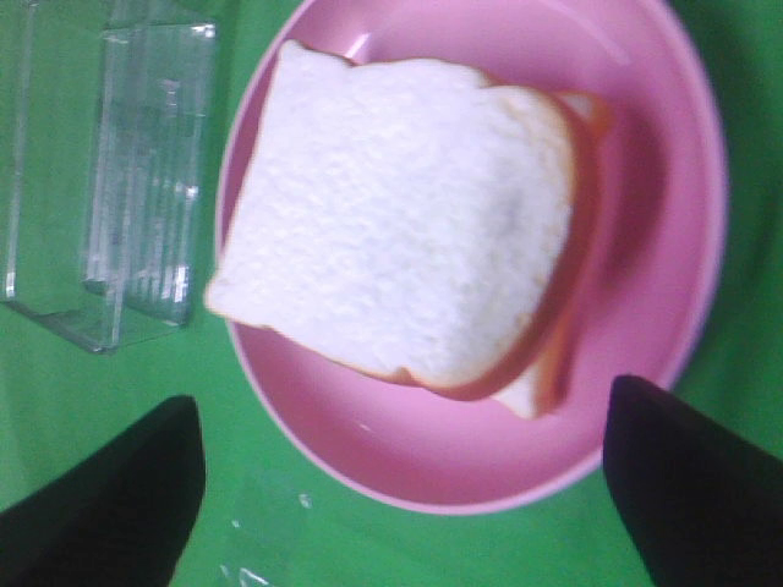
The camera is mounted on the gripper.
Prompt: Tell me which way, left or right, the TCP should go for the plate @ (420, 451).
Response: Right

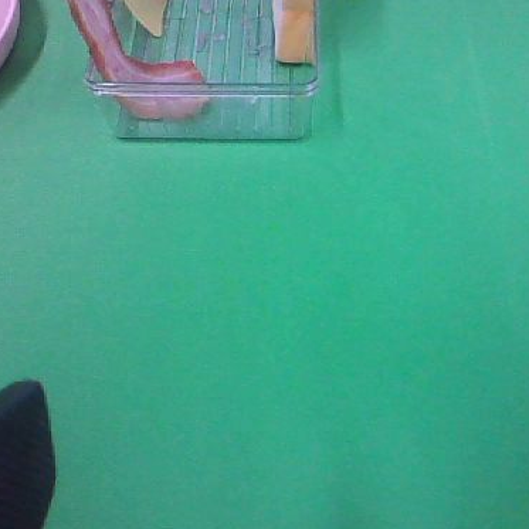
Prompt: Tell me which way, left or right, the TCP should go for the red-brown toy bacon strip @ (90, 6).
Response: Left

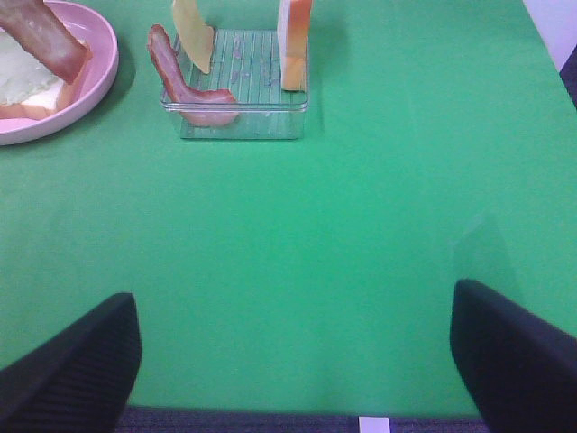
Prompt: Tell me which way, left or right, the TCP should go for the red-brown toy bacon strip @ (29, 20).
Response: Left

